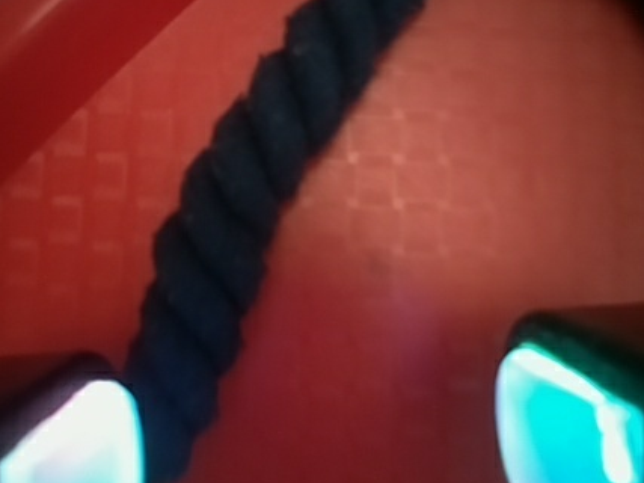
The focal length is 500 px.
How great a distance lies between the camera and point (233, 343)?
86 mm

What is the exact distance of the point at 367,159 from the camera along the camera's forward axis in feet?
0.30

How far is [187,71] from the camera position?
92 mm

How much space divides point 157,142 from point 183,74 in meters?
0.01

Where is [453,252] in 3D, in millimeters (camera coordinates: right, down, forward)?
(24, 2, 93)

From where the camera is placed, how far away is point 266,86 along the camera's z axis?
0.08 meters

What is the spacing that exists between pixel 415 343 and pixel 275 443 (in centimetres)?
3.2

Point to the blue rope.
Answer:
(322, 52)

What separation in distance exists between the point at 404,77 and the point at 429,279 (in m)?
0.04

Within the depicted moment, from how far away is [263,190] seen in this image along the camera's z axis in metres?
0.08

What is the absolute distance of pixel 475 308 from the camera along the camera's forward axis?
0.09m

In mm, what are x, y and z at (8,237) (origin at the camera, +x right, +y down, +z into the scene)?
(-59, 0, 92)

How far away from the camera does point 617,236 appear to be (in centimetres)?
9.3

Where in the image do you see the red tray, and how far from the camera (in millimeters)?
(501, 219), 93 millimeters

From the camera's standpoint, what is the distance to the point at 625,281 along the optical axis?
0.09 m

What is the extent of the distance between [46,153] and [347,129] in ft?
0.19
